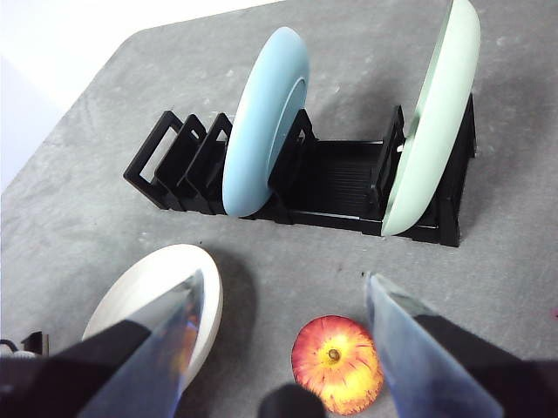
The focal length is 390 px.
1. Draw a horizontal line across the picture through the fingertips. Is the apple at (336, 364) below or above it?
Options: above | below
below
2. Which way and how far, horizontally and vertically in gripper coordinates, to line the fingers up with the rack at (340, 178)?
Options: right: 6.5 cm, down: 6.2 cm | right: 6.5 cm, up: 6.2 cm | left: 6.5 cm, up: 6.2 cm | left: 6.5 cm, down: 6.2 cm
right: 6.5 cm, down: 6.2 cm
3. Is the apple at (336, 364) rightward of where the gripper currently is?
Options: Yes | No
Yes
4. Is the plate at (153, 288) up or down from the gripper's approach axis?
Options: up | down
down
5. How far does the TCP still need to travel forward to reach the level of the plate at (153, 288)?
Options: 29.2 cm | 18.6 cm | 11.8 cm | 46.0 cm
29.2 cm
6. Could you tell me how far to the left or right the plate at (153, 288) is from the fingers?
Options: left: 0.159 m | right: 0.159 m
left: 0.159 m
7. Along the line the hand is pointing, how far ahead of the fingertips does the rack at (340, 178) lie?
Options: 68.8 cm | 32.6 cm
32.6 cm
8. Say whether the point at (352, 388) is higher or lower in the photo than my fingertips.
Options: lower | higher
lower
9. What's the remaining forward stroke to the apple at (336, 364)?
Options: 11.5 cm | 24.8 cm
11.5 cm
